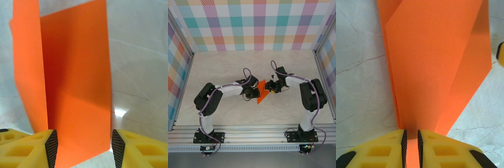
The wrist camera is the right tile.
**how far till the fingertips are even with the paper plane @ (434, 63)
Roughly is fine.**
Roughly 1 inch

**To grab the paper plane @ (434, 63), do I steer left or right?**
Right

